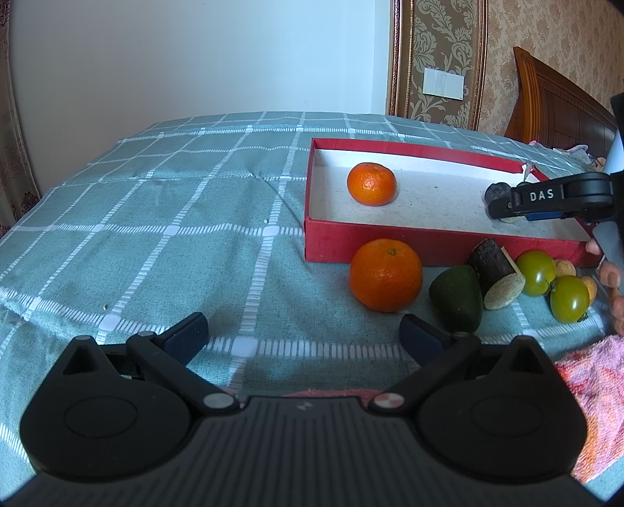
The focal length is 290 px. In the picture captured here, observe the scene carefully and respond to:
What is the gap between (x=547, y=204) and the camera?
0.159 m

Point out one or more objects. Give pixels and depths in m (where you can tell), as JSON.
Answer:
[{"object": "avocado", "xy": [457, 298], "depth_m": 0.142}, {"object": "teal checked bedspread", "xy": [156, 234], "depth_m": 0.226}, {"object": "box", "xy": [448, 244], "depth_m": 0.178}, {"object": "pink towel", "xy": [593, 382]}]

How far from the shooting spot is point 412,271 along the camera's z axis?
0.497ft

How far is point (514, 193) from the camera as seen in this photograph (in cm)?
18.7

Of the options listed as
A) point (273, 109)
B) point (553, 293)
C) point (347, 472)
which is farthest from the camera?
point (273, 109)

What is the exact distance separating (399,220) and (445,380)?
187mm

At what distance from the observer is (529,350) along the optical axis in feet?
0.232

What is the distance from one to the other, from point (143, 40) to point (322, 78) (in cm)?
55.8

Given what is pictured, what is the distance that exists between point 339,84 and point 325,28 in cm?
18.8

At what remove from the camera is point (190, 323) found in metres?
0.120

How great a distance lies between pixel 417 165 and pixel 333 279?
222 millimetres

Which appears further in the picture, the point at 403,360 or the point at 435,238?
the point at 435,238

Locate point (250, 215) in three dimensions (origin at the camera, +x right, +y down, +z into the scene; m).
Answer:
(-0.046, -0.028, 0.248)

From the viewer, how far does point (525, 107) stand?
2.620 feet

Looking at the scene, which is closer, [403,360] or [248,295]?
[403,360]

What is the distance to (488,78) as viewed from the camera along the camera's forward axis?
815 mm

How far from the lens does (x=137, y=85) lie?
65.4cm

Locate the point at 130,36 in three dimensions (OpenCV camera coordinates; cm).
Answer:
(-50.3, -61.2, 55.5)
